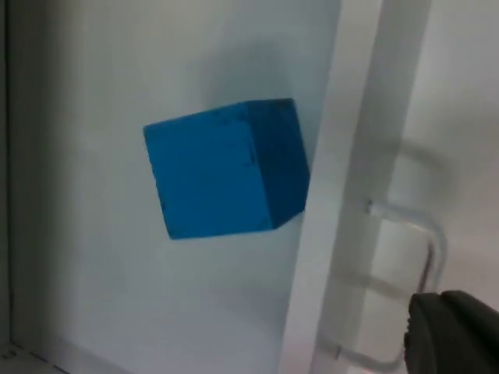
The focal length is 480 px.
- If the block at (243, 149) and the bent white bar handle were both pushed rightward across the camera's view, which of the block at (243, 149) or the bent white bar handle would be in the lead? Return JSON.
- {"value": "the bent white bar handle"}
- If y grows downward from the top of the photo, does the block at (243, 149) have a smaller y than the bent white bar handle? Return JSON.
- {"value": "yes"}
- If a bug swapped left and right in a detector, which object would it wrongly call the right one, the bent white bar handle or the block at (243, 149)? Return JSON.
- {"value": "the block"}
